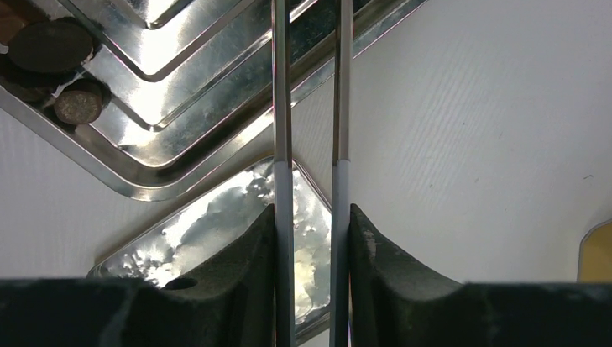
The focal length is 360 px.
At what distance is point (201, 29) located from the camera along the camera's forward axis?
8.35 inches

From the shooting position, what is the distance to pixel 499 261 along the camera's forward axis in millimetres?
366

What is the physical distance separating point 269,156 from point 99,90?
11.1cm

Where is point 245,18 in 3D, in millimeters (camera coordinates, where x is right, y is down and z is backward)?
(-36, -92, -213)

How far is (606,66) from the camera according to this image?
0.280 meters

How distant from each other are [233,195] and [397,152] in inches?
5.07

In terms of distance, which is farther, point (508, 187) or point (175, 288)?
point (508, 187)

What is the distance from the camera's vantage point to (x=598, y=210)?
1.183ft

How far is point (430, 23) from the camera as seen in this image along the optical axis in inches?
9.36

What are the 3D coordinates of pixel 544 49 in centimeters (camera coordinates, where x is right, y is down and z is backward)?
(17.9, -9.4, -26.2)

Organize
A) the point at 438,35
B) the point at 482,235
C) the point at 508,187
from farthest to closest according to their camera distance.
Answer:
the point at 482,235, the point at 508,187, the point at 438,35

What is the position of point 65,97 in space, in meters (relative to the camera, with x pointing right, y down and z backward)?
(-0.131, -0.041, -0.200)

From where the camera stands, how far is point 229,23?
8.39 inches

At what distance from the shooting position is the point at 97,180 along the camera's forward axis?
244mm

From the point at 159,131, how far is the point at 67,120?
0.162ft

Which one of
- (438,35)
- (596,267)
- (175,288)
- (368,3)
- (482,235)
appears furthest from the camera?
(596,267)

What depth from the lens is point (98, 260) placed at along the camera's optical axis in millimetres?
273

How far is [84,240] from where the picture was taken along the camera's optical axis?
26.3 cm

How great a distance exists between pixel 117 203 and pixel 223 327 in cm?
23.5

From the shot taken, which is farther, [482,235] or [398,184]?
[482,235]

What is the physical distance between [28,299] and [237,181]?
229 mm

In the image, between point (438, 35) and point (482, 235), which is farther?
point (482, 235)

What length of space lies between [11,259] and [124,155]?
115 mm
